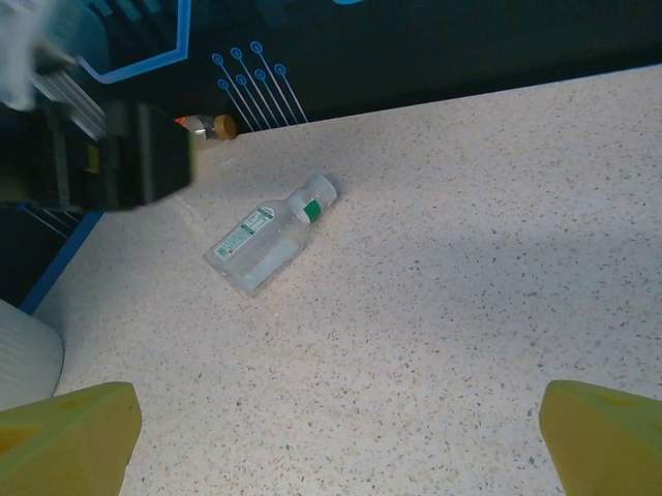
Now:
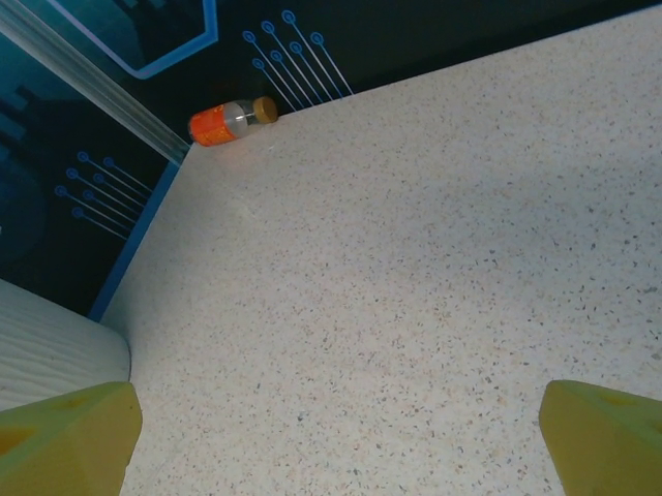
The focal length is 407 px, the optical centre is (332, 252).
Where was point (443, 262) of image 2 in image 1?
[376, 269]
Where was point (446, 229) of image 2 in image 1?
[380, 242]
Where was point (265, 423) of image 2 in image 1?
[204, 409]
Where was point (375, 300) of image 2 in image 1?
[315, 299]
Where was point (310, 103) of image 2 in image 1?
[268, 126]
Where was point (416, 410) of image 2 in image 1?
[344, 392]
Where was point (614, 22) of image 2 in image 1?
[520, 90]
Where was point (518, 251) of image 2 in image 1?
[437, 262]
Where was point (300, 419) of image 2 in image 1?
[239, 403]
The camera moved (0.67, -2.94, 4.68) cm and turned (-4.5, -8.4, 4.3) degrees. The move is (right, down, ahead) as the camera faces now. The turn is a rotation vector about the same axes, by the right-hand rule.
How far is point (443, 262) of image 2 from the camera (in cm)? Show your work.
In image 1: (376, 269)
Lens distortion: small
Corrected for the turn = (376, 269) rotated by (4.5, 8.4, -4.3) degrees = (438, 231)
Shift in y = 231 - 262 = -31 px
Pixels from centre = 231 - 252 = -21 px
Depth = (focal length · move down - pixels from centre · move ahead) / shift = (407 · (-2.94) - (-21) · 4.68) / (-31) = (-1196.58 - (-98.28)) / (-31) = -1098.3 / (-31) = 35.4 cm
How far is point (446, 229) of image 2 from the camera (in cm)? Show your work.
In image 1: (380, 242)
Lens distortion: small
Corrected for the turn = (380, 242) rotated by (4.5, 8.4, -4.3) degrees = (440, 203)
Shift in y = 203 - 229 = -26 px
Pixels from centre = 203 - 252 = -49 px
Depth = (focal length · move down - pixels from centre · move ahead) / shift = (407 · (-2.94) - (-49) · 4.68) / (-26) = (-1196.58 - (-229.32)) / (-26) = -967.26 / (-26) = 37.2 cm
